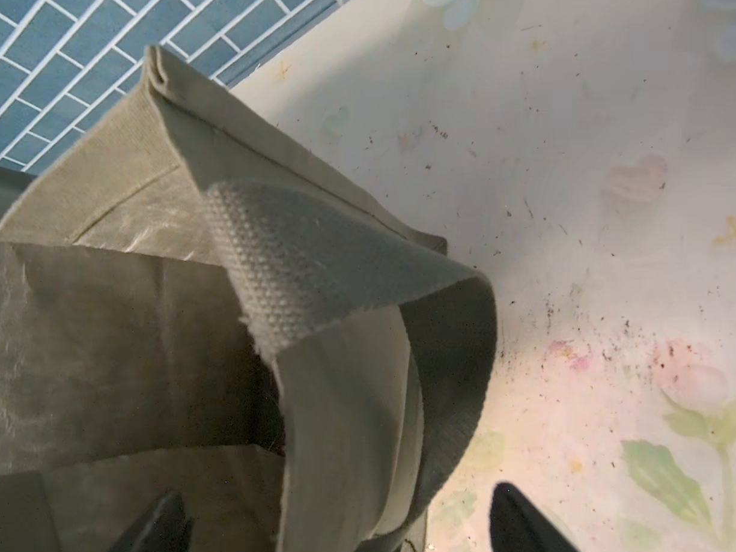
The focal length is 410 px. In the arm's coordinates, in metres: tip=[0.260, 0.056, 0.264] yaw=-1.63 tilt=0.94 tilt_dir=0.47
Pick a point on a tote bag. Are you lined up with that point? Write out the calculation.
Tote bag: pixel (94, 346)
Where the gripper would land if lowered vertically: (328, 500)
Offset right in the image ≈ -0.218 m
Offset up in the image ≈ 0.053 m
Image right, in the arm's axes = (cos(yaw), sin(yaw)) = (cos(-1.63), sin(-1.63)) = (-0.059, -0.998)
Image up, in the arm's axes = (-sin(yaw), cos(yaw)) = (0.998, -0.059)
Move = offset right × image right + offset up × image up = -0.218 × (-0.059, -0.998) + 0.053 × (0.998, -0.059) = (0.066, 0.214) m
Target = tip + move = (0.260, 0.056) + (0.066, 0.214) = (0.326, 0.270) m
Length of the move = √(0.066² + 0.214²) = 0.224 m
Lined up (within 0.02 m)? 0.224 ≥ 0.02, so no
